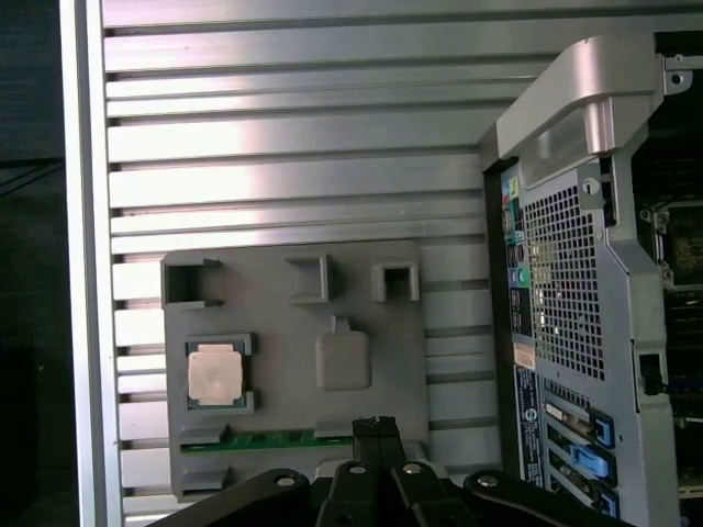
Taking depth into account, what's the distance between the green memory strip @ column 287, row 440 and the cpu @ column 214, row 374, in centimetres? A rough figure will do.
8 cm

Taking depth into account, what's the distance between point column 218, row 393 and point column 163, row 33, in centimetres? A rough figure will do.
32 cm

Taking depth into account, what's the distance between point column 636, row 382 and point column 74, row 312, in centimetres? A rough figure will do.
41 cm

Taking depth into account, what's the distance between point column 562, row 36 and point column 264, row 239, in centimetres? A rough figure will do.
32 cm

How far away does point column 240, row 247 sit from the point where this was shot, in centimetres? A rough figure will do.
37 cm

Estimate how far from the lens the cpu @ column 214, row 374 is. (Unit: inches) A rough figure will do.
14 in

